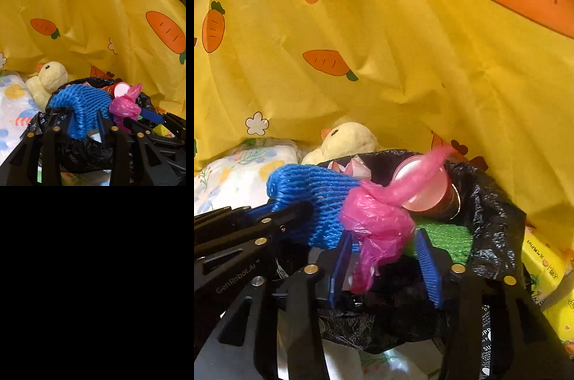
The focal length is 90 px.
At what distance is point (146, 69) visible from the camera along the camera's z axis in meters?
0.237

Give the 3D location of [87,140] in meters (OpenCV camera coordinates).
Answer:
(-0.006, 0.062, 0.102)

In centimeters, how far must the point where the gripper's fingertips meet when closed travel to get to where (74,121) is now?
3.1

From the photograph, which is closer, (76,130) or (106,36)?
(76,130)

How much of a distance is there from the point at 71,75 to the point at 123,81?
0.282 meters

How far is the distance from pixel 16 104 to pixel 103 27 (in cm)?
36.0

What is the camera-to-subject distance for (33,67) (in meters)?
0.353

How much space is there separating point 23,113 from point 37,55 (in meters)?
0.304

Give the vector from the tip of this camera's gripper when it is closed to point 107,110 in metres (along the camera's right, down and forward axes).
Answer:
(0.037, -0.001, 0.020)

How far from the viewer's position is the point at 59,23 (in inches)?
9.03

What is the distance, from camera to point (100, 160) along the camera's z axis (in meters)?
0.108

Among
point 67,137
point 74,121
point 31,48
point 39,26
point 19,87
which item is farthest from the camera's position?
point 31,48

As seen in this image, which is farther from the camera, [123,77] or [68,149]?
[123,77]

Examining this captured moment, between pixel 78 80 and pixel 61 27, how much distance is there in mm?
225

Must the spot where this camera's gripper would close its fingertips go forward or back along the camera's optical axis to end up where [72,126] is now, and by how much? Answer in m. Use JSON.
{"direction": "back", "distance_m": 0.035}

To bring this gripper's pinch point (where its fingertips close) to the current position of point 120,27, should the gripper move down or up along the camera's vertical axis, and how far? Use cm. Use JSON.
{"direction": "up", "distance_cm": 20.7}

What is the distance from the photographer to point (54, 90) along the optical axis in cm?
31.4

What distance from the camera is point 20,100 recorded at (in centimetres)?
18.8

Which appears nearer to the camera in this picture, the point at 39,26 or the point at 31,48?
the point at 39,26

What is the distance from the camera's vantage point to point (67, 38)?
288 millimetres

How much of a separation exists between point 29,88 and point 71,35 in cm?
26.6

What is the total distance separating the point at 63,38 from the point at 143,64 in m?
0.320

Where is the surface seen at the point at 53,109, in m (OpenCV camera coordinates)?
(-0.062, 0.026, 0.124)

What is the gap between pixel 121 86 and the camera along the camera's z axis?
0.670 ft

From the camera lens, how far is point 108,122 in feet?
0.310

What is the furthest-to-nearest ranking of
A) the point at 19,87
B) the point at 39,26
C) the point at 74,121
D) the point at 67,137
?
the point at 39,26
the point at 19,87
the point at 74,121
the point at 67,137

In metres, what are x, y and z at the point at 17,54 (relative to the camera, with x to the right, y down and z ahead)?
(-0.302, -0.159, 0.227)
